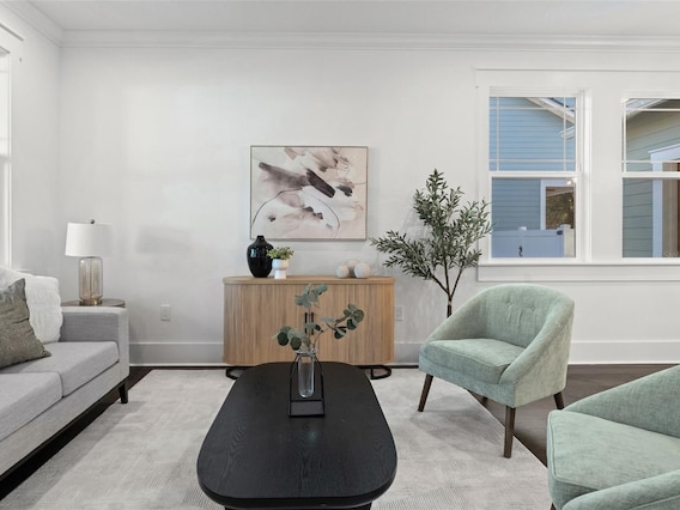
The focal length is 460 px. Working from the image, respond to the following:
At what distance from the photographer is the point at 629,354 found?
4085 mm

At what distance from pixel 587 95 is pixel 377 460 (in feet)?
12.9

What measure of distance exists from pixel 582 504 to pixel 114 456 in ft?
6.57

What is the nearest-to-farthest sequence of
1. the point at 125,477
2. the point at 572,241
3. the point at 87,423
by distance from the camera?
the point at 125,477, the point at 87,423, the point at 572,241

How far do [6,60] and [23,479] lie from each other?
113 inches

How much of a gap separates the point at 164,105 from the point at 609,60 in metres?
3.89

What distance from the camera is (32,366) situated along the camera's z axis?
7.18 feet

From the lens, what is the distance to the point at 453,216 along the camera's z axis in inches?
157

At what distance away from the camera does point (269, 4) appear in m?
3.40

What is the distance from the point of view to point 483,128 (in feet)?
13.2

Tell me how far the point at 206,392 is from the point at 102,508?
141cm

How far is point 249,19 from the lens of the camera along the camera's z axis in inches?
142

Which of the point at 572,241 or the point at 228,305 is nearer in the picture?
the point at 228,305

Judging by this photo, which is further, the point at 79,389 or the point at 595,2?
the point at 595,2

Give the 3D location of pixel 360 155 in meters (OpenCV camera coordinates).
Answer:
(0.18, -0.86, 3.92)

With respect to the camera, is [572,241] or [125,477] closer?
[125,477]

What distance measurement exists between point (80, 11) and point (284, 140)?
1832mm

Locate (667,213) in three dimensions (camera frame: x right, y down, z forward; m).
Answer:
(2.96, -0.37, 4.25)

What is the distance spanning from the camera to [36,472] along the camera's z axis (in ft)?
6.59

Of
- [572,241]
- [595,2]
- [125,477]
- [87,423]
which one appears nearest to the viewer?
[125,477]

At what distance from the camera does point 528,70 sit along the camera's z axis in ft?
13.3

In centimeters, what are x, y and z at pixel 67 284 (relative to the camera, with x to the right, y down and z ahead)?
(-233, 25, 383)

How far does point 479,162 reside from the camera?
4026mm
